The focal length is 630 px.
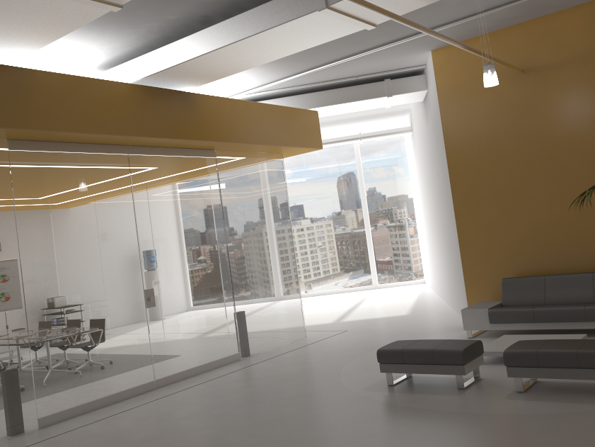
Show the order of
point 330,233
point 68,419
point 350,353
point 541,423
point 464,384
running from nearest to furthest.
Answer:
point 541,423, point 464,384, point 68,419, point 350,353, point 330,233

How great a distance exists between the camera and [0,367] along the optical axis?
6.67 metres

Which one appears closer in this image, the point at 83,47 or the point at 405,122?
the point at 83,47

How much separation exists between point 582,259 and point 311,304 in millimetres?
8216

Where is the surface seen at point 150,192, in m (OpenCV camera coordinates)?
(-2.05, -0.43, 8.65)

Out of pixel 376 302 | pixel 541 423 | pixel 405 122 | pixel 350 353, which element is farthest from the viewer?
pixel 405 122

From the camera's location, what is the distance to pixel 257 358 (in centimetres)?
961

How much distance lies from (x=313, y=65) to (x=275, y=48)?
2.83m

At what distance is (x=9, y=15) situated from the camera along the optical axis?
5649mm

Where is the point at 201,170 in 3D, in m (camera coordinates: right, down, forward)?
(-1.47, -0.81, 9.50)

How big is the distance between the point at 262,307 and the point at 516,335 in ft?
13.0

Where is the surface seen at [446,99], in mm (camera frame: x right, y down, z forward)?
(2409, -2002, 10202)

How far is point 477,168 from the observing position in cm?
998

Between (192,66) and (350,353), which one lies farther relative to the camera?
(350,353)

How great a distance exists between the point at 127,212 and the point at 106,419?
2.67 meters

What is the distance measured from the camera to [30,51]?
21.8 ft

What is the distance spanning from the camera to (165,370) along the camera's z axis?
335 inches

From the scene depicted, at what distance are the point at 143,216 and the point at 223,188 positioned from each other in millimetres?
1709

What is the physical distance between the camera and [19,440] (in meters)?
6.59

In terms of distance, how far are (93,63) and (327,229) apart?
35.9ft

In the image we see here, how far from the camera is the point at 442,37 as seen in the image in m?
7.10

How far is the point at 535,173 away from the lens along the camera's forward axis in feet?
31.1

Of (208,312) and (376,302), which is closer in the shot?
(208,312)
